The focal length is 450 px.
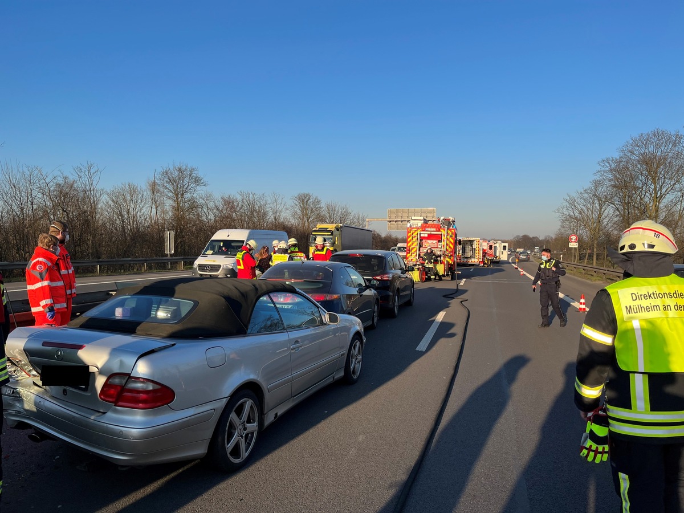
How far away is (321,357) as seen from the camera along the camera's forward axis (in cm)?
498

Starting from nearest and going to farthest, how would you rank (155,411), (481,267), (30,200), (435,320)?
(155,411) → (435,320) → (30,200) → (481,267)

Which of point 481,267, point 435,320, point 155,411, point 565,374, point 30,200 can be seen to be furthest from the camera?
point 481,267

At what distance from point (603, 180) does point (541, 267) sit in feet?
112

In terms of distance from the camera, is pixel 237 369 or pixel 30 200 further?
pixel 30 200

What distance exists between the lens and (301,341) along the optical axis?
4566 millimetres

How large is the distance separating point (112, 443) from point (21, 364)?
1.10 meters

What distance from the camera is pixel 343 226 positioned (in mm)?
34688

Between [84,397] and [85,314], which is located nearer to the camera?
[84,397]

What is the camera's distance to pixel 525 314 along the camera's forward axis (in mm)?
12797

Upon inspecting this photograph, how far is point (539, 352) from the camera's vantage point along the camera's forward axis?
802 cm

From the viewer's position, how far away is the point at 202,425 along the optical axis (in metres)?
3.21

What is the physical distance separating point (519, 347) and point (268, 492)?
6385 millimetres

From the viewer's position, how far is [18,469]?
11.5 ft

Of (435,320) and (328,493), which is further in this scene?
(435,320)

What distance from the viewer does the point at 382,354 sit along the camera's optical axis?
7574mm

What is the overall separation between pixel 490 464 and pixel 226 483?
2.16m

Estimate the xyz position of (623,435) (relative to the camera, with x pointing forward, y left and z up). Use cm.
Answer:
(223, -141, -89)

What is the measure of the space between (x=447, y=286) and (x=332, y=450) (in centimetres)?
1777

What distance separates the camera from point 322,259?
43.5 feet

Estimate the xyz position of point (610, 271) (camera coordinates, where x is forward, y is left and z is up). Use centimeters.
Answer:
(2659, -1599, -90)

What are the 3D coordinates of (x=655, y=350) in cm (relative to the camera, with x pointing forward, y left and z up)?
(221, -155, -47)

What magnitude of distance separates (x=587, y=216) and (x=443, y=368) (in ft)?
149
